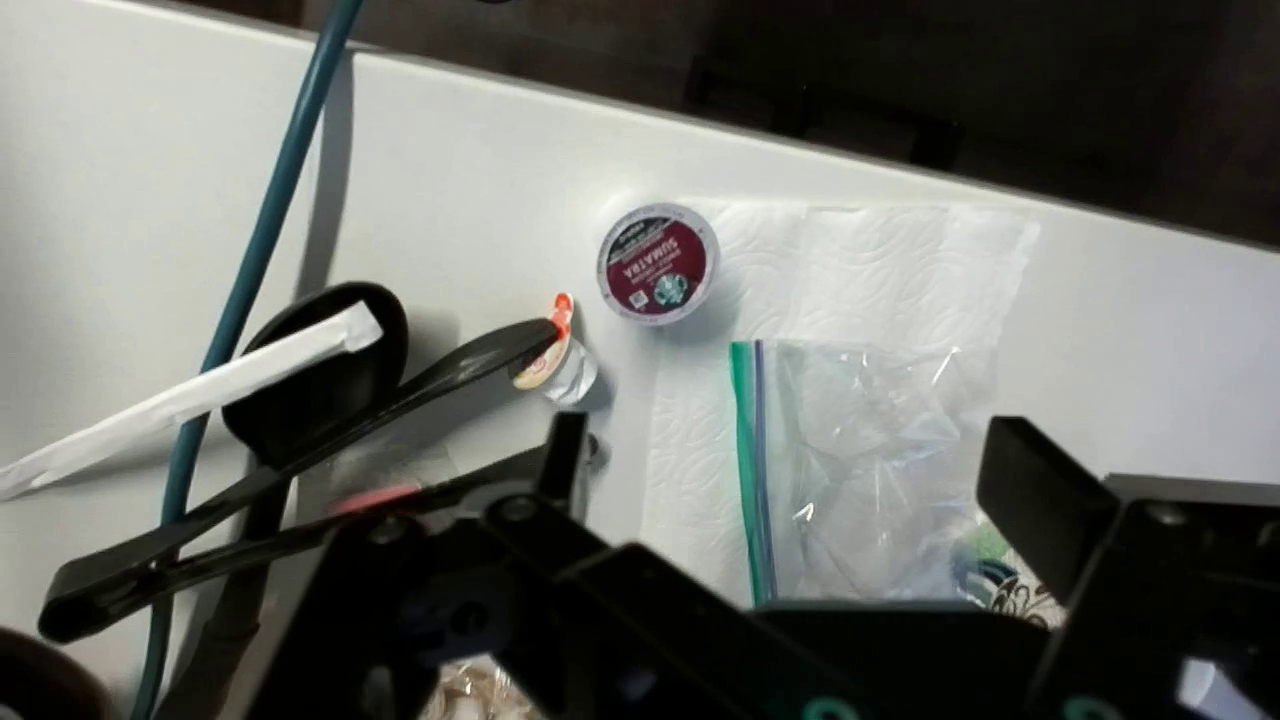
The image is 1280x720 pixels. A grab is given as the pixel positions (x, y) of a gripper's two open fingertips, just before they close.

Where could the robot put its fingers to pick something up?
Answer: [[576, 294], [715, 196]]

